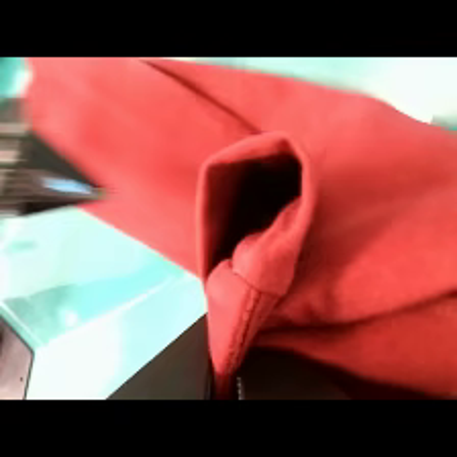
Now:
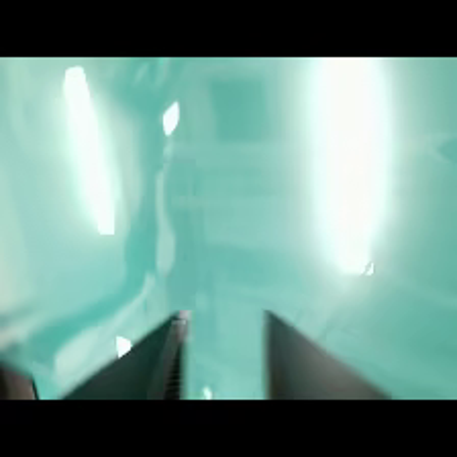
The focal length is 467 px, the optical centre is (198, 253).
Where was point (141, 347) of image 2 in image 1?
on the gripper
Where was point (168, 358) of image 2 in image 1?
on the gripper
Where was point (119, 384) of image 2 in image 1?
on the gripper
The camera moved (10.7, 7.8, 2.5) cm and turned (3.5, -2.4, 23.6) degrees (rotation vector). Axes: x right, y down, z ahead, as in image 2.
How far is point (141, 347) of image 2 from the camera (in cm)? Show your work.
Same point in image 1: it moves with the camera, so can't triangulate
Depth by eye ≈ 13.2 cm
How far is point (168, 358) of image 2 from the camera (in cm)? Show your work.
Same point in image 1: it moves with the camera, so can't triangulate
Depth by eye ≈ 13.4 cm
